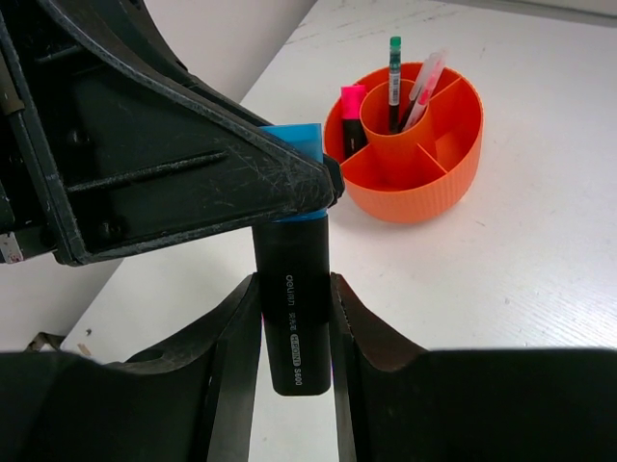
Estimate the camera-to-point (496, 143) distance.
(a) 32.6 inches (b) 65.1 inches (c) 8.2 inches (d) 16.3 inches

(d)

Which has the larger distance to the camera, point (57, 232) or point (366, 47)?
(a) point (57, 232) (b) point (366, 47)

(b)

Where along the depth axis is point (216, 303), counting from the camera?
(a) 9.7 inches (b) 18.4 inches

(b)

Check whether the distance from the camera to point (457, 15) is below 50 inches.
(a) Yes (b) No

(a)

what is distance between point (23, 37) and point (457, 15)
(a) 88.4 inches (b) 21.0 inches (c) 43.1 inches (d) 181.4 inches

(b)

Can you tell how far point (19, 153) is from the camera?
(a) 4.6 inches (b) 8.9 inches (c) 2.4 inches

(a)

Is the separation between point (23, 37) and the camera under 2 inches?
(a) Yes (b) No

(b)

